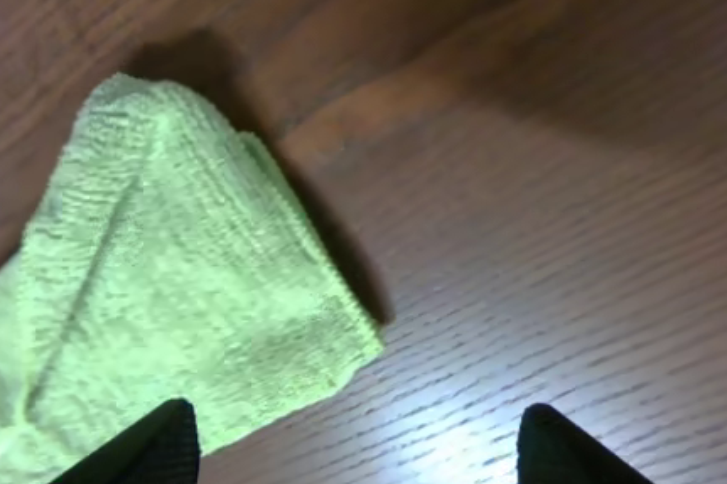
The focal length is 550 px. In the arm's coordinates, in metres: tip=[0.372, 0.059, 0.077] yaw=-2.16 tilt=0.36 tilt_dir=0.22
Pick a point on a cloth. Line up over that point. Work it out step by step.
Cloth: at (169, 295)
Going straight down, the gripper lands at: (428, 303)
Gap right in the picture ≈ -0.086 m
Gap up in the picture ≈ 0.000 m
Picture right, in the arm's axes = (cos(yaw), sin(yaw)) = (cos(-2.16), sin(-2.16)) = (-0.556, -0.831)
Picture up, in the arm's axes = (-sin(yaw), cos(yaw)) = (0.831, -0.556)
Move = gap right * picture right + gap up * picture up = -0.086 * (-0.556, -0.831) + 0.000 * (0.831, -0.556) = (0.048, 0.071) m
Target = tip + move = (0.372, 0.059) + (0.048, 0.071) = (0.420, 0.130) m
Distance to move = sqrt(0.048^2 + 0.071^2) = 0.086 m
Lined up before the move (within 0.02 m)? 0.086 >= 0.02, so no
